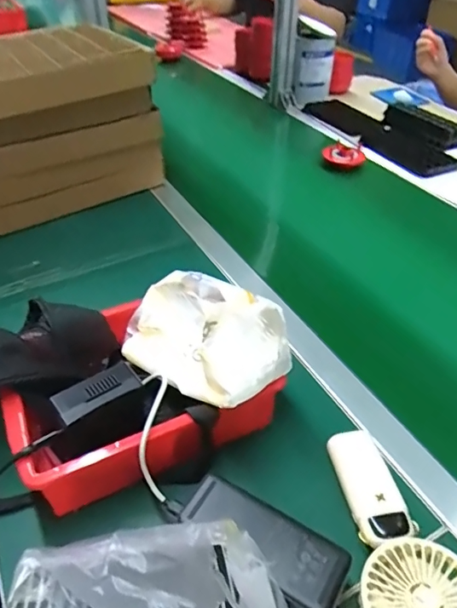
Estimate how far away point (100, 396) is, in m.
0.40
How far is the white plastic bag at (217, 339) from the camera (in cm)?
45.6
